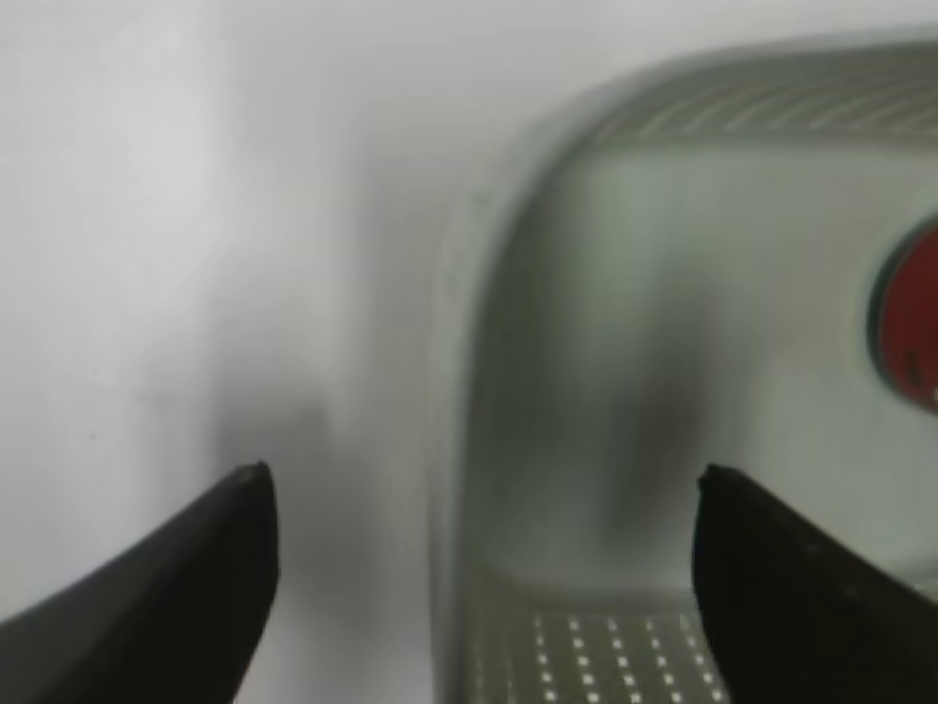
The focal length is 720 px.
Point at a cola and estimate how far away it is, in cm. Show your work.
Position in the image: (916, 314)
Endpoints: (902, 239), (902, 396)
Size in pixels = 396 - 239 = 157 px
Actual size ~ 4.1 cm
Depth = focal length * actual size / size in pixels = 720 * 4.1 / 157 = 18.8 cm
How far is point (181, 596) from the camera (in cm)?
8.6
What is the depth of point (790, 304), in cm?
17.9
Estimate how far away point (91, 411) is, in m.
0.16
